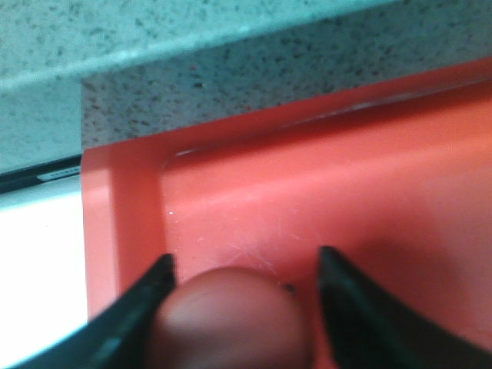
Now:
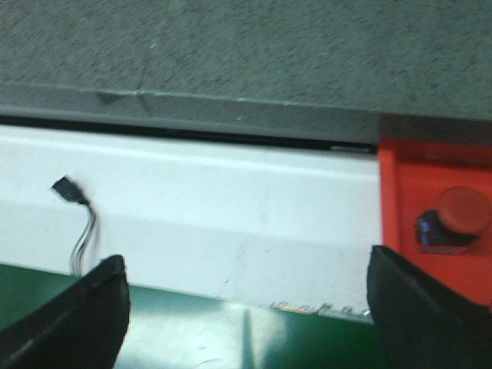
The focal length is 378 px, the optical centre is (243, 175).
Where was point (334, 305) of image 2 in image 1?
out of view
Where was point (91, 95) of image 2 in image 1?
out of view
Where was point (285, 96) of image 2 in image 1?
out of view
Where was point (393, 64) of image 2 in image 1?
out of view
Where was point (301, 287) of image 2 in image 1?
out of view
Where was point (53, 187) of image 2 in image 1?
out of view
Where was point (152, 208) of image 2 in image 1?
out of view
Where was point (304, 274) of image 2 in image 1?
out of view
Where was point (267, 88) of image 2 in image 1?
out of view
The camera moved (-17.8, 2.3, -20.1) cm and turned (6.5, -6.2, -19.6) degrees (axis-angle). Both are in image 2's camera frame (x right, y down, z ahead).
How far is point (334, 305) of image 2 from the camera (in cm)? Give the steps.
In image 1: out of view, so can't triangulate
Depth by eye ≈ 32.9 cm
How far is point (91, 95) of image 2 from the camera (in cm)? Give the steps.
In image 1: out of view, so can't triangulate
Depth by eye ≈ 35.6 cm
